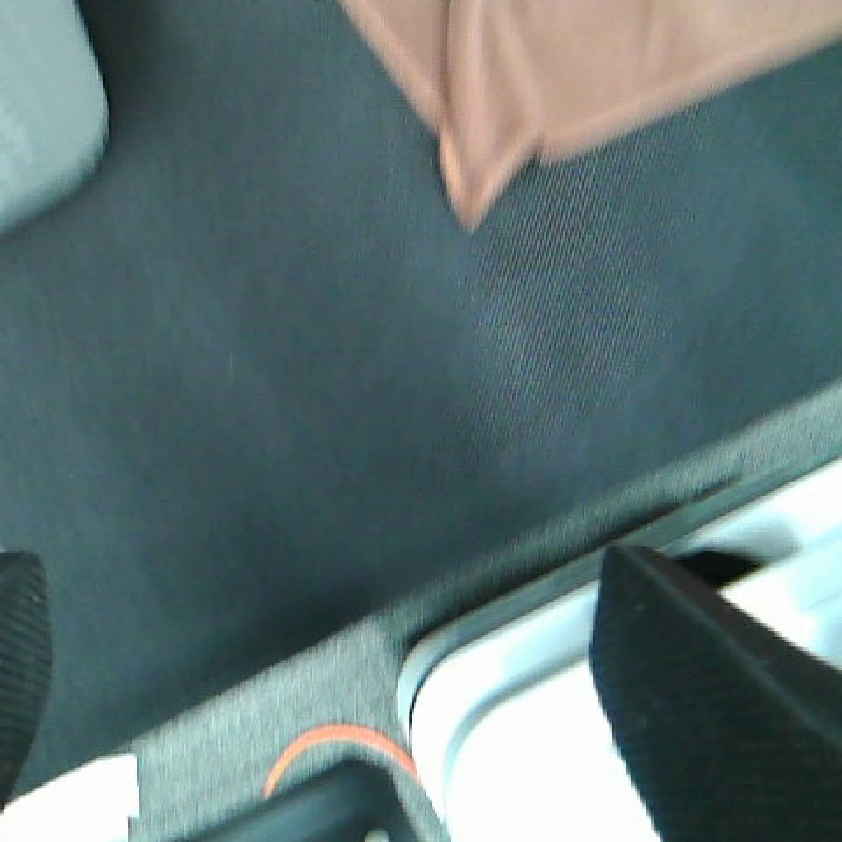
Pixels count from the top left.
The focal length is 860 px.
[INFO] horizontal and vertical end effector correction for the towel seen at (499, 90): Right by 8.0 cm, up by 5.8 cm
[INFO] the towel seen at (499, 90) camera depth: 36.5 cm
